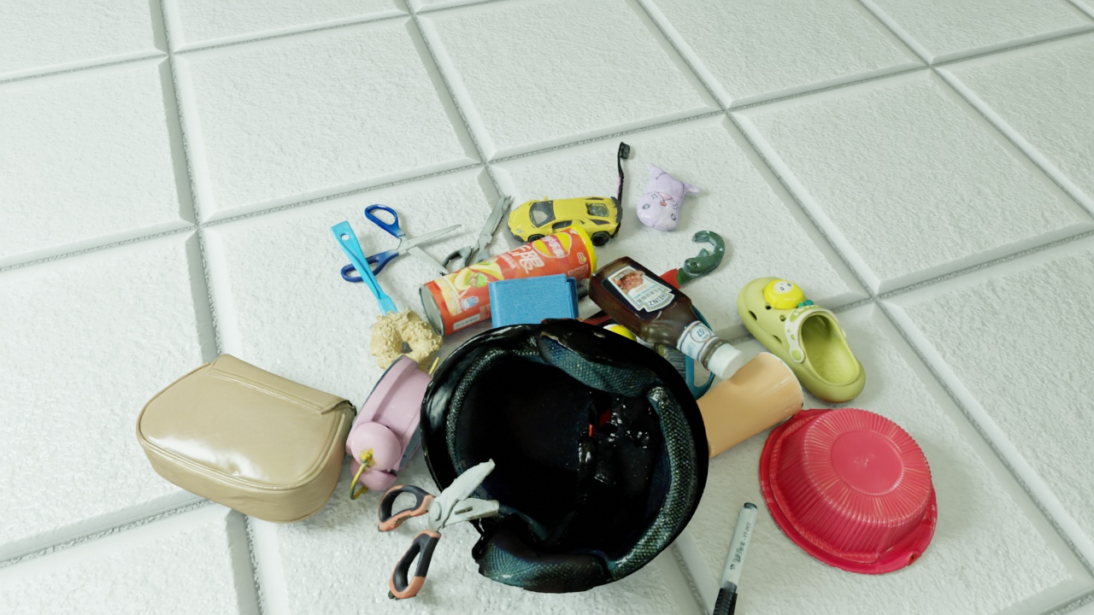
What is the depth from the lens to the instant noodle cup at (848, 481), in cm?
83.0
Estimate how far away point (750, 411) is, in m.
0.831
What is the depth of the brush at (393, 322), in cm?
95.2
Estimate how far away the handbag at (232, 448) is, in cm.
80.7
